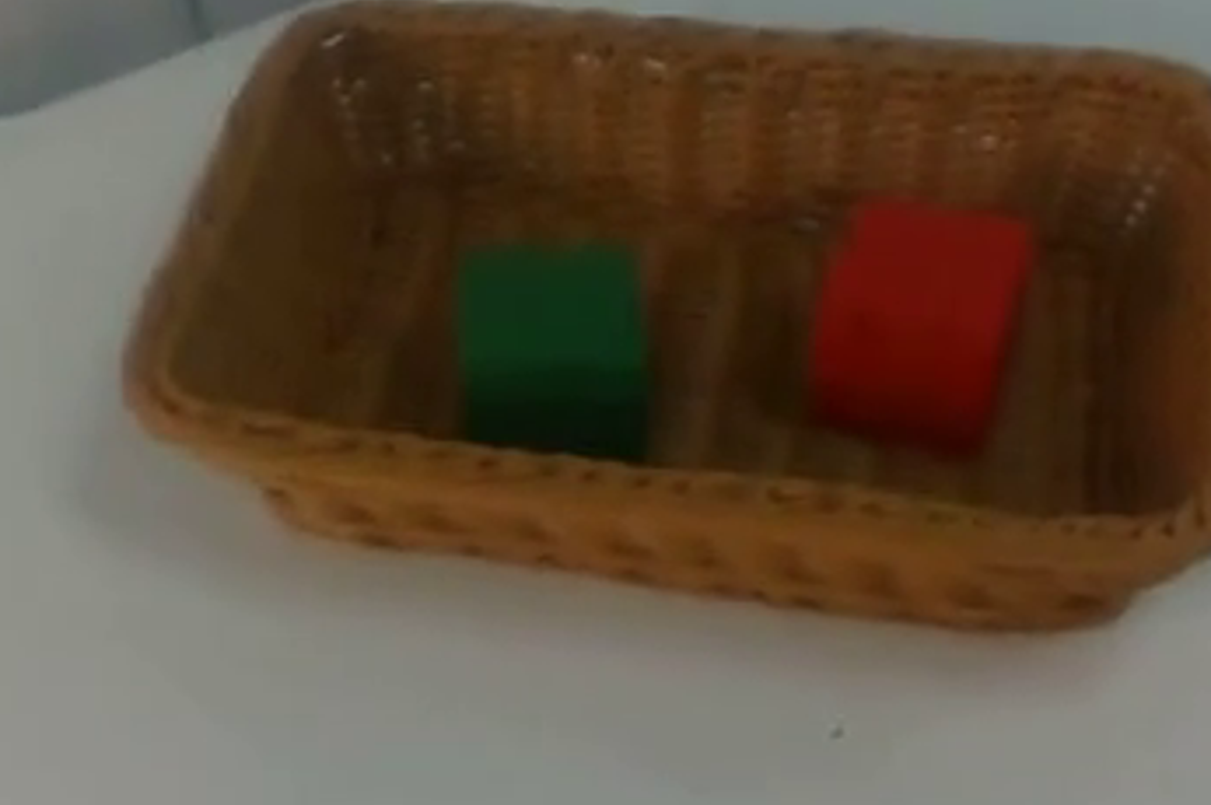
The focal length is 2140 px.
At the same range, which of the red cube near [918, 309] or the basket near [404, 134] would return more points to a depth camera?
the basket
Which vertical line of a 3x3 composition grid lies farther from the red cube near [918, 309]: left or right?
left
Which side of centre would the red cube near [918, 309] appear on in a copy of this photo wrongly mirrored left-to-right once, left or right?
left
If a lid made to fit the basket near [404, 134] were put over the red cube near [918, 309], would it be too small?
no
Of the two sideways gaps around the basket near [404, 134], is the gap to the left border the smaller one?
yes
